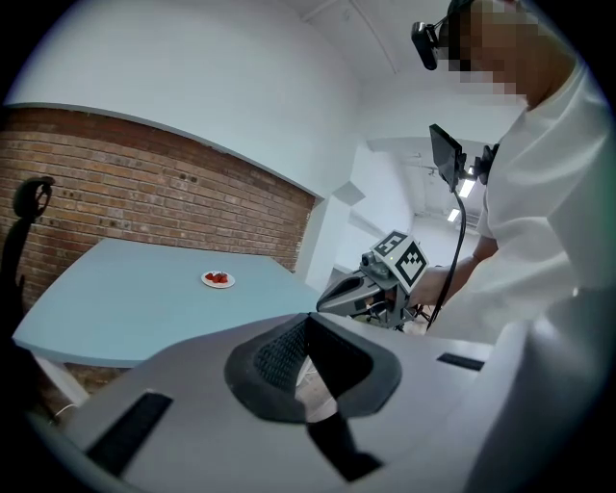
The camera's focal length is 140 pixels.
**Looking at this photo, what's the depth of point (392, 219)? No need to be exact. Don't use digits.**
Two hundred eighty-nine centimetres

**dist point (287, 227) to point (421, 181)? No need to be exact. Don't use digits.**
Three hundred forty-four centimetres

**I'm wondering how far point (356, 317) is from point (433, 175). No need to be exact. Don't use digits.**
Three hundred sixty-six centimetres

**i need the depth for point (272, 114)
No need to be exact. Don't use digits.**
Seventy-six centimetres

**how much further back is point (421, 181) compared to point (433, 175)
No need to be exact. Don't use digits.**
Forty-three centimetres

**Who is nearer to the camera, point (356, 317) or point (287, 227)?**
Point (356, 317)

